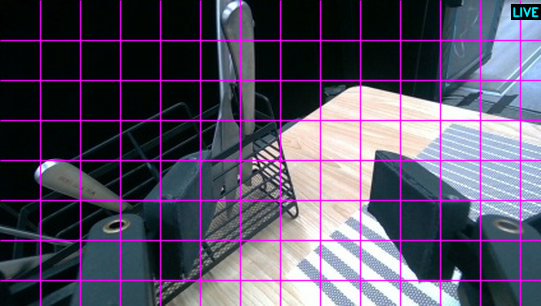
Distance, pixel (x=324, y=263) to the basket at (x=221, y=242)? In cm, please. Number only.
11.4
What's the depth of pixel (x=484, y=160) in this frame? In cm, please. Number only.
30.9
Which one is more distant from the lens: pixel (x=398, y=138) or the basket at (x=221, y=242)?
pixel (x=398, y=138)
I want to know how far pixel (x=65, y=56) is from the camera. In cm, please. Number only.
80.7
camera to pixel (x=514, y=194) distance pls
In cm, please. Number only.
26.7
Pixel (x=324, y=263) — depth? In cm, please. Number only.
26.0
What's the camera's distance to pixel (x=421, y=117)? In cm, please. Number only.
39.3
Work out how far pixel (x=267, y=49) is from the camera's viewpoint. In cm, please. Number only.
114.2
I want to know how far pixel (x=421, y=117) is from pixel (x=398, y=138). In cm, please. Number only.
5.7
